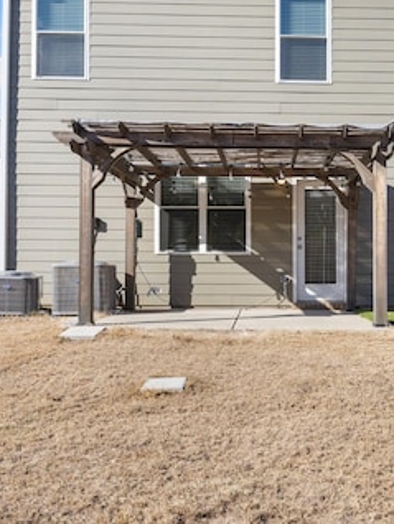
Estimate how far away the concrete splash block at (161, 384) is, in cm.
556.2
